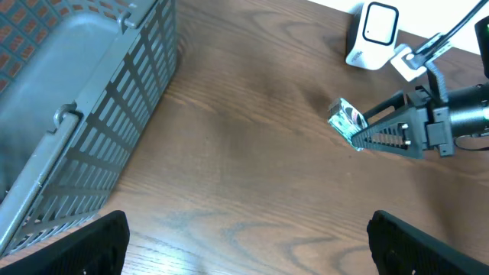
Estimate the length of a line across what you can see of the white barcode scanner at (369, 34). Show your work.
Real size ≈ 10.1 cm
Edge pixels: (348, 31), (396, 39)
Size in pixels = √((396 − 348)² + (39 − 31)²) = 49 px
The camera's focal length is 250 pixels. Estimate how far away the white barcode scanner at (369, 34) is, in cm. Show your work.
Distance = focal length × real size / size in pixels = 250 × 10.1 / 49 = 51.5 cm
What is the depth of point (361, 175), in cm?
51.7
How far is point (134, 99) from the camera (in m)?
0.345
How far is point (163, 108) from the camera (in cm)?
49.7
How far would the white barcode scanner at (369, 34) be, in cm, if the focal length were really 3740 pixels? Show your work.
Distance = focal length × real size / size in pixels = 3740 × 10.1 / 49 = 770.9 cm
